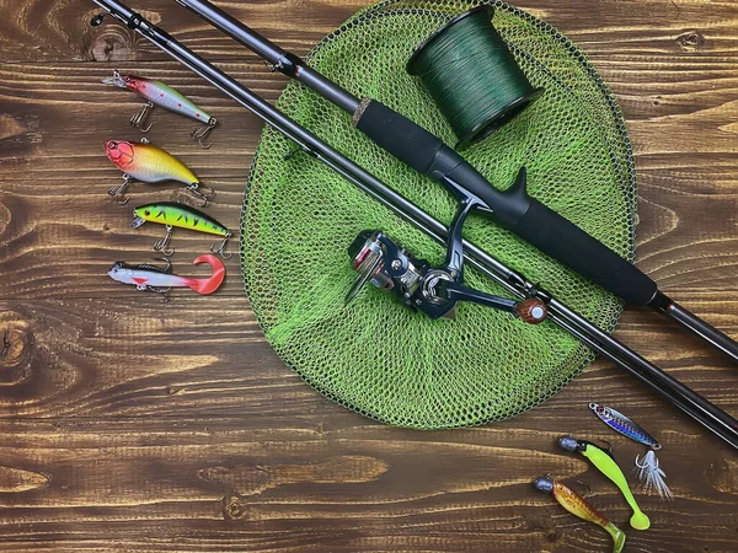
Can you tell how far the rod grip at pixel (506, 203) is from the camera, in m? approx. 0.623 meters
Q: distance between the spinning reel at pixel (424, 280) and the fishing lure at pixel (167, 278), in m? approx. 0.209 meters
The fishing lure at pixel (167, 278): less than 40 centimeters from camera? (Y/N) N
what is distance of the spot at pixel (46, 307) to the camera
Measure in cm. approx. 69.0 centimeters
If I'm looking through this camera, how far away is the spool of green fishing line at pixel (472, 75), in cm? approx. 61.0 centimeters
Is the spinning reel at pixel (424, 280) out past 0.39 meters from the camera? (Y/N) Y
